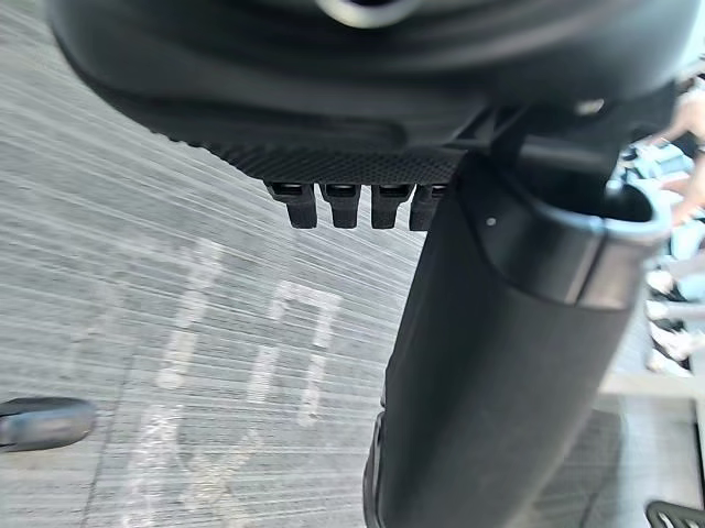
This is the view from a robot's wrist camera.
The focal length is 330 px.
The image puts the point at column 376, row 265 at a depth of 88.3 centimeters.
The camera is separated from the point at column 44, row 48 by 48.7 centimeters.
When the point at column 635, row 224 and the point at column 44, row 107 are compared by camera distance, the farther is the point at column 44, row 107.
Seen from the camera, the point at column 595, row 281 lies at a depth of 4.0 centimeters.
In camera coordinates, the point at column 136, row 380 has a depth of 51.0 centimeters.
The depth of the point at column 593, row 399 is 4.9 centimeters.
